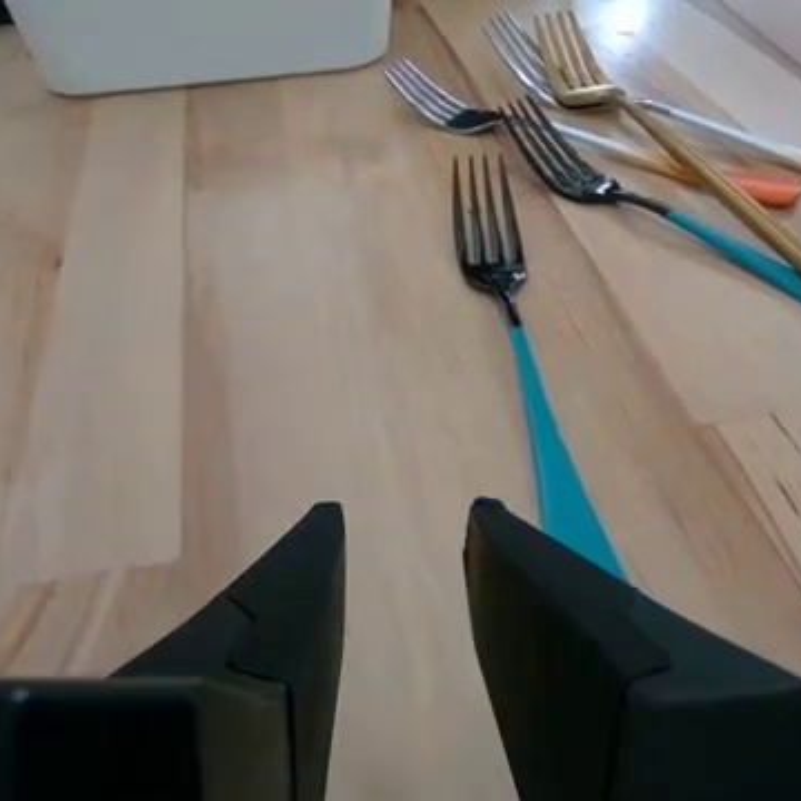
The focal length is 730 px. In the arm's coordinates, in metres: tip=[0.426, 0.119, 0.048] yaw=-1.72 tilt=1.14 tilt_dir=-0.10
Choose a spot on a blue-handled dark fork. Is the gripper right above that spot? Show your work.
Blue-handled dark fork: at (486, 232)
Where the gripper would land: (423, 692)
Gap right in the picture ≈ 0.033 m
Gap up in the picture ≈ 0.162 m
Picture right, in the arm's axes = (cos(yaw), sin(yaw)) = (cos(-1.72), sin(-1.72)) = (-0.149, -0.989)
Picture up, in the arm's axes = (-sin(yaw), cos(yaw)) = (0.989, -0.149)
Move = gap right × picture right + gap up × picture up = 0.033 × (-0.149, -0.989) + 0.162 × (0.989, -0.149) = (0.155, -0.057) m
Target = tip + move = (0.426, 0.119) + (0.155, -0.057) = (0.581, 0.062) m
Distance to move = √(0.155² + (-0.057)²) = 0.165 m
Lined up (within 0.02 m)? 0.165 ≥ 0.02, so no
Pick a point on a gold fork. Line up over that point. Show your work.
Gold fork: at (584, 90)
Where the gripper would land: (423, 692)
Gap right in the picture ≈ 0.088 m
Gap up in the picture ≈ 0.259 m
Picture right, in the arm's axes = (cos(yaw), sin(yaw)) = (cos(-1.72), sin(-1.72)) = (-0.149, -0.989)
Picture up, in the arm's axes = (-sin(yaw), cos(yaw)) = (0.989, -0.149)
Move = gap right × picture right + gap up × picture up = 0.088 × (-0.149, -0.989) + 0.259 × (0.989, -0.149) = (0.243, -0.126) m
Target = tip + move = (0.426, 0.119) + (0.243, -0.126) = (0.669, -0.007) m
Distance to move = √(0.243² + (-0.126)²) = 0.274 m
Lined up to begin with (within 0.02 m)? 0.274 ≥ 0.02, so no
